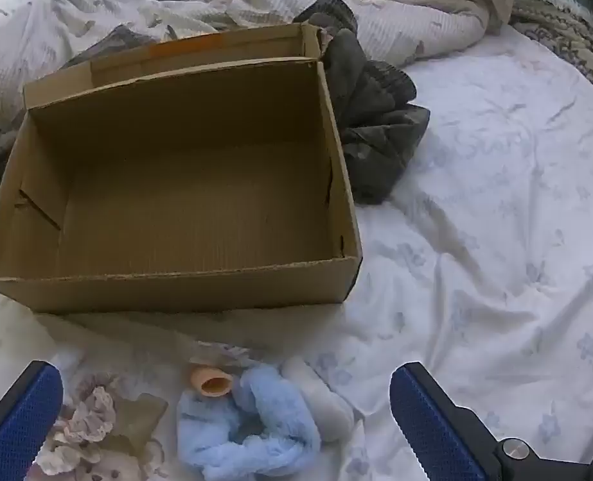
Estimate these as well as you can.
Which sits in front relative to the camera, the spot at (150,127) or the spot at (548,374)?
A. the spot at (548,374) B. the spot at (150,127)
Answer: A
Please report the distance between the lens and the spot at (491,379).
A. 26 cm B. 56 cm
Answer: A
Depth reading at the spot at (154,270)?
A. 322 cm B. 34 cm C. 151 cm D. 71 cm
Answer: B
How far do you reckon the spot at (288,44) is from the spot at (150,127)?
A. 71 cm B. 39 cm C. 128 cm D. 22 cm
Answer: D
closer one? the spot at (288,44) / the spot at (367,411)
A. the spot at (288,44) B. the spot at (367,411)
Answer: B
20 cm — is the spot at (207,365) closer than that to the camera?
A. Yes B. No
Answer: B
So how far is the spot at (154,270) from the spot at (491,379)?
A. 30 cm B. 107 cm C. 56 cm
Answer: A
